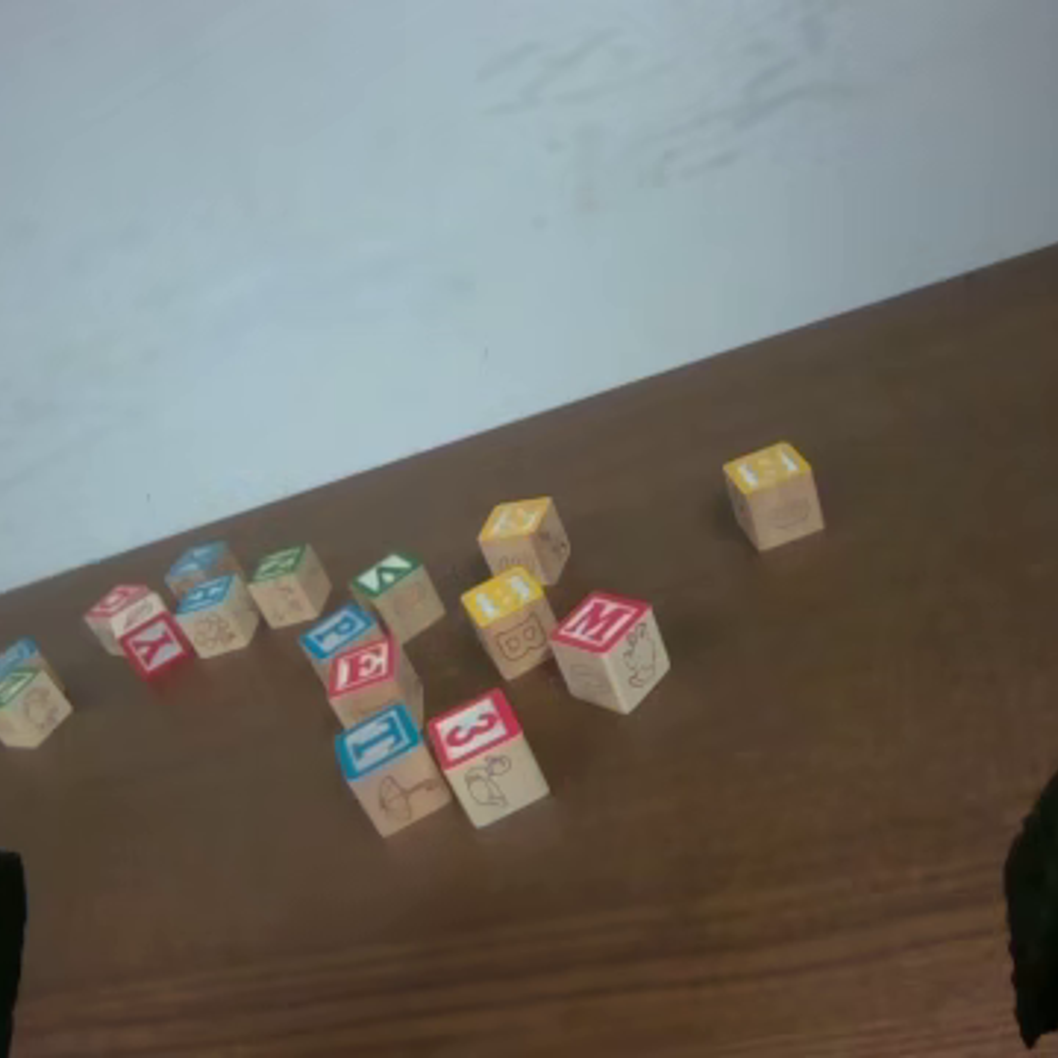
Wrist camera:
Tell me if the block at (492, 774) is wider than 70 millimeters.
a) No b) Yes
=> a
